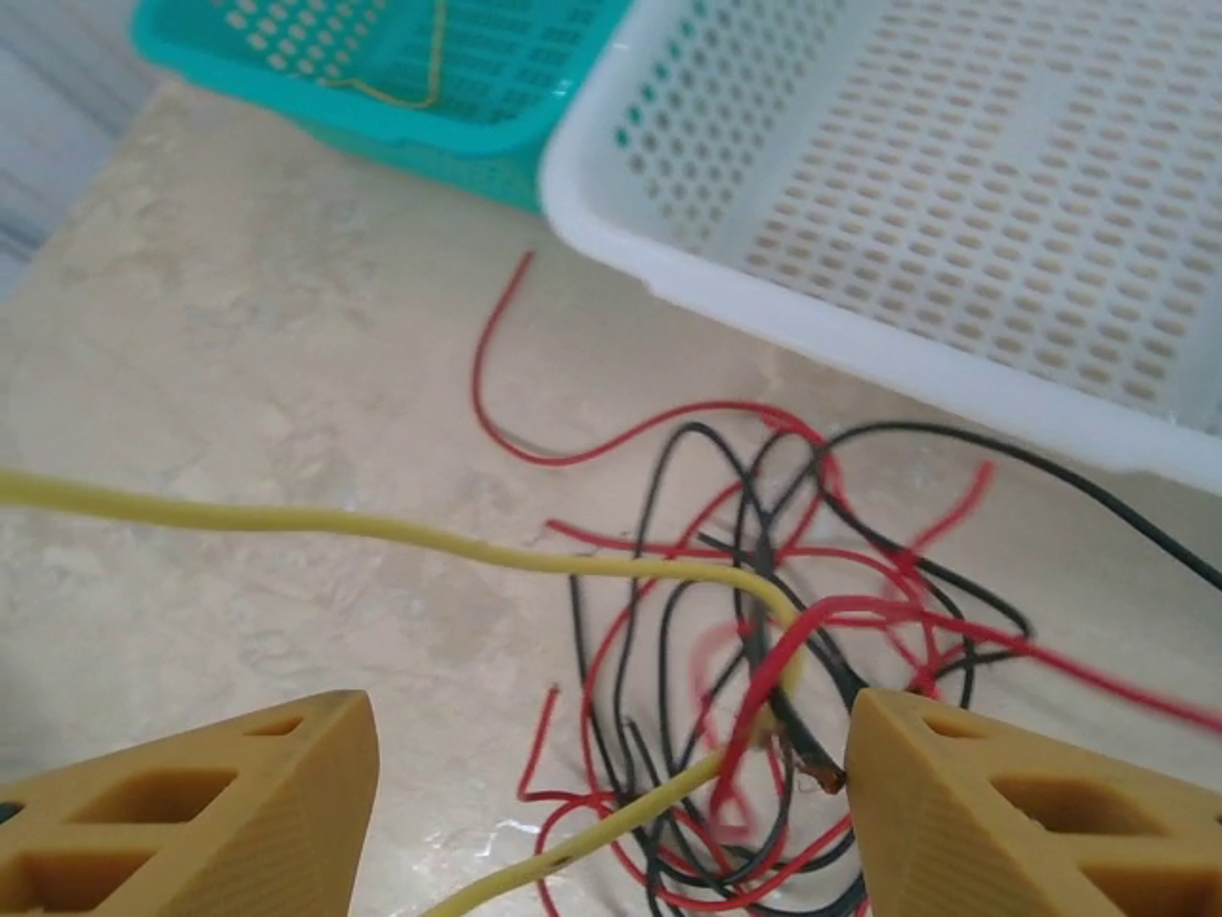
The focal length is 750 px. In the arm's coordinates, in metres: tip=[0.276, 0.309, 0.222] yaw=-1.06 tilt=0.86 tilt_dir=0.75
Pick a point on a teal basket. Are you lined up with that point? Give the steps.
Teal basket: pixel (516, 56)
Going straight down, the gripper lands at: (767, 735)
Gap right in the image ≈ -0.113 m
Gap up in the image ≈ 0.363 m
Image right, in the arm's axes = (cos(yaw), sin(yaw)) = (cos(-1.06), sin(-1.06)) = (0.489, -0.872)
Image up, in the arm's axes = (-sin(yaw), cos(yaw)) = (0.872, 0.489)
Move = gap right * image right + gap up * image up = -0.113 * (0.489, -0.872) + 0.363 * (0.872, 0.489) = (0.261, 0.276) m
New position = tip + move = (0.276, 0.309) + (0.261, 0.276) = (0.537, 0.585) m
Length of the move = sqrt(0.261^2 + 0.276^2) = 0.380 m
Lined up (within 0.02 m)? 0.380 >= 0.02, so no
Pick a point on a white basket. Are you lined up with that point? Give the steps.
White basket: pixel (951, 199)
Going straight down, the gripper lands at: (767, 735)
Gap right in the image ≈ 0.096 m
Gap up in the image ≈ 0.217 m
Image right, in the arm's axes = (cos(yaw), sin(yaw)) = (cos(-1.06), sin(-1.06)) = (0.489, -0.872)
Image up, in the arm's axes = (-sin(yaw), cos(yaw)) = (0.872, 0.489)
Move = gap right * image right + gap up * image up = 0.096 * (0.489, -0.872) + 0.217 * (0.872, 0.489) = (0.236, 0.022) m
New position = tip + move = (0.276, 0.309) + (0.236, 0.022) = (0.512, 0.331) m
Length of the move = sqrt(0.236^2 + 0.022^2) = 0.237 m
Lined up (within 0.02 m)? 0.237 >= 0.02, so no
